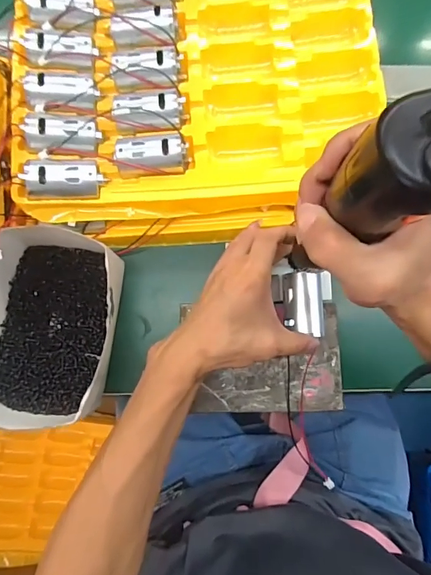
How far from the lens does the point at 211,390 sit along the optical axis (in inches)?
14.51

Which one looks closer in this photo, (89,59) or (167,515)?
(89,59)

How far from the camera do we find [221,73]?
383mm

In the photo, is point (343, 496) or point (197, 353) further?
point (343, 496)

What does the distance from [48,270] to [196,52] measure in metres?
0.241

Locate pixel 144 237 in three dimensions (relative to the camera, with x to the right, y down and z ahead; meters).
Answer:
(-0.067, -0.047, 0.378)

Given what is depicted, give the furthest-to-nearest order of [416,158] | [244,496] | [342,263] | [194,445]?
[194,445], [244,496], [342,263], [416,158]

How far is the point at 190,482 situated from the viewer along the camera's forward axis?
49.6 cm

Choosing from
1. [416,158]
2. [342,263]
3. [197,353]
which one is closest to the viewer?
[416,158]

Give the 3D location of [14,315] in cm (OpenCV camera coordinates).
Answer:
(-18.2, 2.5, 36.5)

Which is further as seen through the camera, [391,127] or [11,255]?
[11,255]

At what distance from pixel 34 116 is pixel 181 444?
0.394m

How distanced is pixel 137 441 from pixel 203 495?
0.728 ft

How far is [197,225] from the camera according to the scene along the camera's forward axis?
38.6 centimetres

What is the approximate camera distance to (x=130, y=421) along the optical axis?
0.998 ft

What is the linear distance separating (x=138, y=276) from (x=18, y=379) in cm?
13.9

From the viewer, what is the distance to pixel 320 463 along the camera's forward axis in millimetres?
519

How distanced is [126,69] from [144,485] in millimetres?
343

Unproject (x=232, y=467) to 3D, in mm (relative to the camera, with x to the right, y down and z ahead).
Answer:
(21, 220, 504)

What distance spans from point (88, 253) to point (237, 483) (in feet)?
1.046

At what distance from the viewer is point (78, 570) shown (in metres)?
0.283

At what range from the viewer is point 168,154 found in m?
0.339

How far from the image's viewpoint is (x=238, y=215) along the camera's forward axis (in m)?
0.384
